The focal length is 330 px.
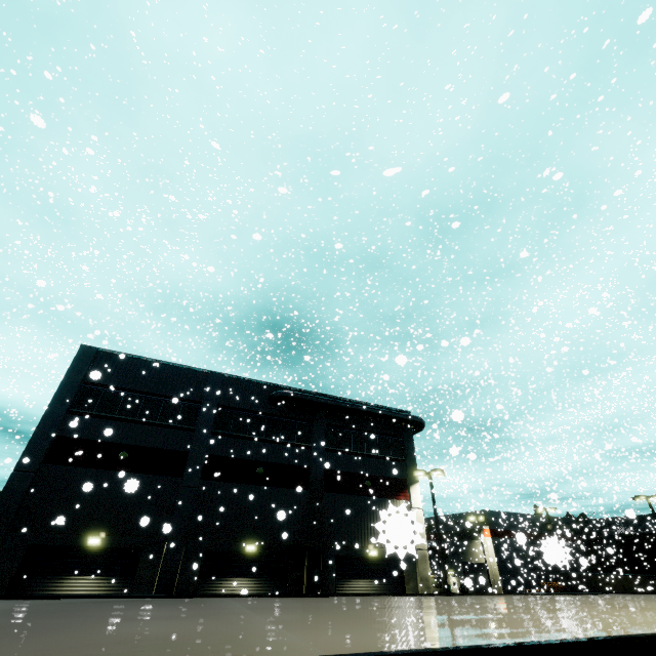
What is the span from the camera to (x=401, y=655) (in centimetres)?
131

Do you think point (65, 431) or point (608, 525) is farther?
point (608, 525)

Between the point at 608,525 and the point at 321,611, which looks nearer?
the point at 321,611

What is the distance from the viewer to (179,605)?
2633mm

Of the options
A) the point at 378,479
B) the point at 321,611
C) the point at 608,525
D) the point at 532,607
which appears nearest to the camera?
the point at 321,611

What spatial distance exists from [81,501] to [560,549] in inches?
881

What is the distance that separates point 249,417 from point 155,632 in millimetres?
22392

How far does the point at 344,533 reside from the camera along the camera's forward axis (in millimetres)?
21453

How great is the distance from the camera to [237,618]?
2.12 metres

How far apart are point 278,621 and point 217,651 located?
0.87m

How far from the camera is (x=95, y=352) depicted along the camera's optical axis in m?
21.0

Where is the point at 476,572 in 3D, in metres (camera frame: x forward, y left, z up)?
(48.16, -21.75, -35.89)

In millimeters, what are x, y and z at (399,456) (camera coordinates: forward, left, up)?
(26250, -5701, -10295)

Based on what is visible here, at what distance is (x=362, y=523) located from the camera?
2225cm

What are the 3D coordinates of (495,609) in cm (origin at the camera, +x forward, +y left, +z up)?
(296, -151, -254)

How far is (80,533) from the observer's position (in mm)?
16250

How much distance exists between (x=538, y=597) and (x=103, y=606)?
5040 millimetres

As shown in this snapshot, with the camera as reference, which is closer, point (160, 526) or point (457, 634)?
point (457, 634)

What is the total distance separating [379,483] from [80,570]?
17.9 meters

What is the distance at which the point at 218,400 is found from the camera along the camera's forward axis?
2270cm

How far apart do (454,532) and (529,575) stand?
34.9 feet

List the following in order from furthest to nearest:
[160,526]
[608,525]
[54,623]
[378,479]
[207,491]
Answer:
[608,525] → [378,479] → [207,491] → [160,526] → [54,623]

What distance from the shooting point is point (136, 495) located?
1814 cm
